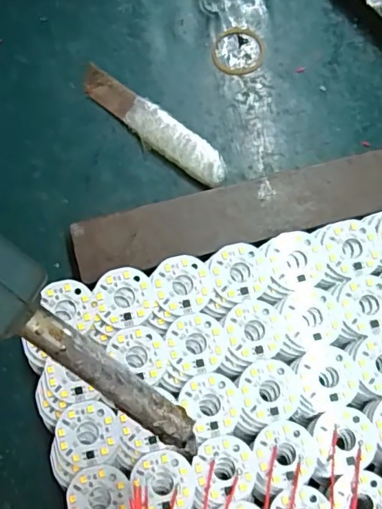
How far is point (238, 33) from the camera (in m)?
0.315
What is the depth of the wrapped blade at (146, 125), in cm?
30.2
